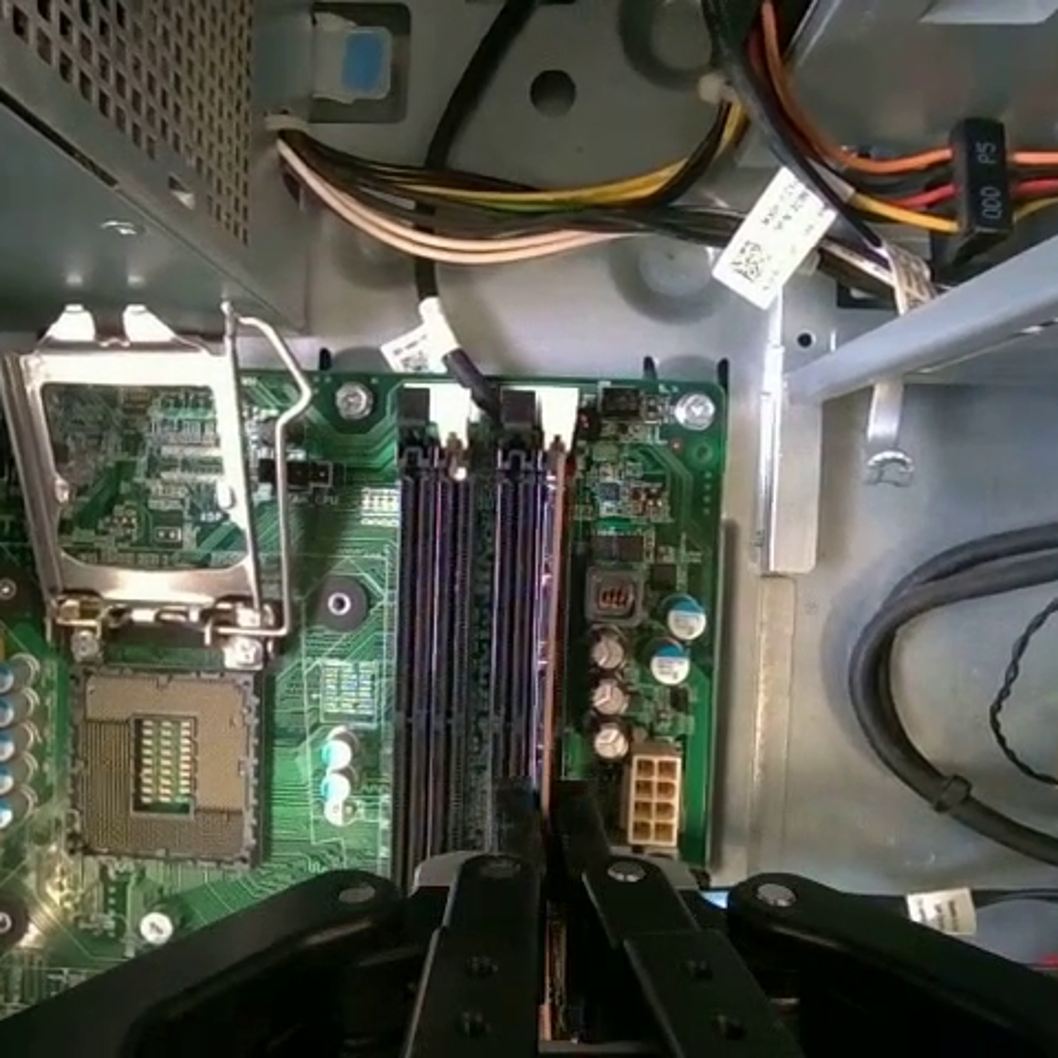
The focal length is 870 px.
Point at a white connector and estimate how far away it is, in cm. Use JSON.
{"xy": [653, 796], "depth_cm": 17.6}
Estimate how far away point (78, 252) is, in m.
0.132
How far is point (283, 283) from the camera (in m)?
0.176
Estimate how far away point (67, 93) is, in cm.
9.4
